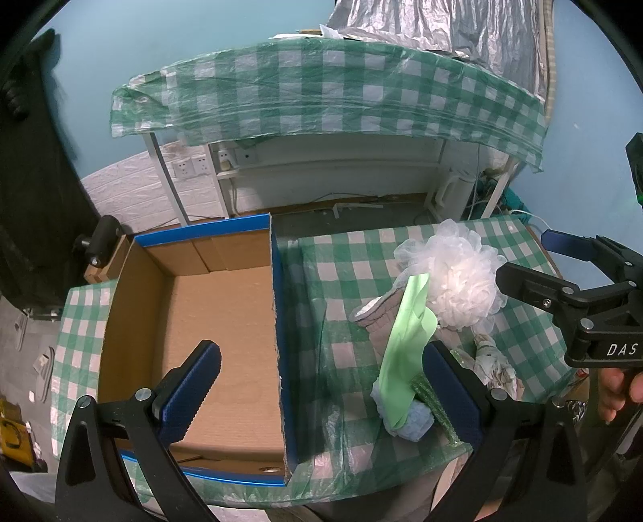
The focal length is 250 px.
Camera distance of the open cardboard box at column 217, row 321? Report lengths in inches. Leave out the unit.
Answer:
13.5
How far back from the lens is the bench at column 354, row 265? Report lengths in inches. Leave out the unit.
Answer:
16.0
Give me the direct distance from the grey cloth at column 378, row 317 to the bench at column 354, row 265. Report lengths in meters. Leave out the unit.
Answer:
0.145
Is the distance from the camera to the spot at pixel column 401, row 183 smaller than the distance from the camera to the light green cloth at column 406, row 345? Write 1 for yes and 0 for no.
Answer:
0
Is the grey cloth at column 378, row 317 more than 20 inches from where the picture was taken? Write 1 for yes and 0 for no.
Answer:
0
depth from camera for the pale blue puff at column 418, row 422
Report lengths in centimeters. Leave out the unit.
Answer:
21.3
